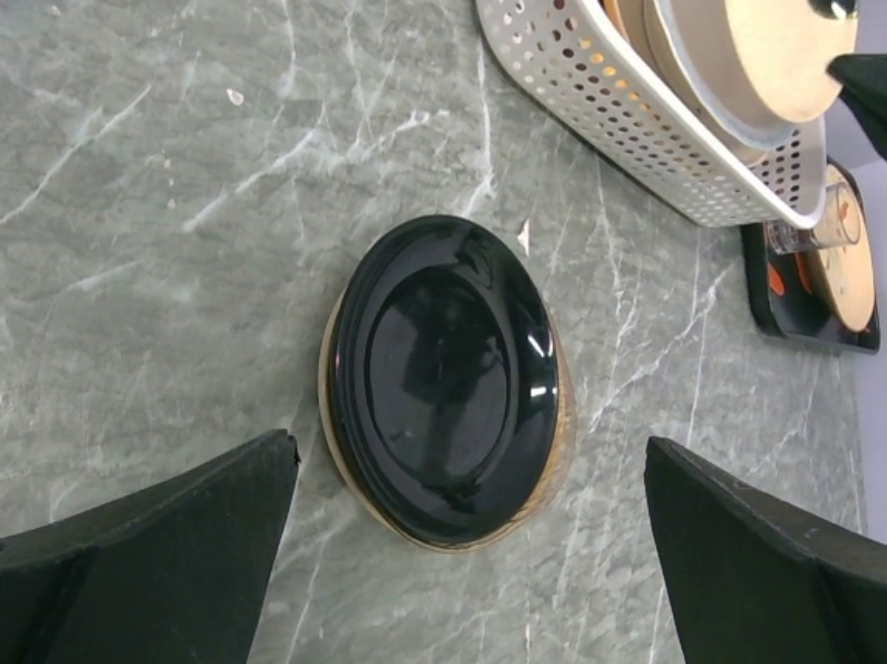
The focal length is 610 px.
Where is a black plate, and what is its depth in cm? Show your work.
Location: (441, 383)
Edge pixels: (442, 217), (442, 544)
Size in the image = 544 − 217 = 327 px
Physical size ≈ 14.7 cm
Depth = focal length × physical size ÷ size in the image = 610 × 14.7 ÷ 327 = 27.4 cm
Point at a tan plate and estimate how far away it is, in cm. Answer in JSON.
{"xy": [841, 271], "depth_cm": 74.0}
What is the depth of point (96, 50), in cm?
22.4
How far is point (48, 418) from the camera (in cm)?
20.1
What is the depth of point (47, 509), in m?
0.20
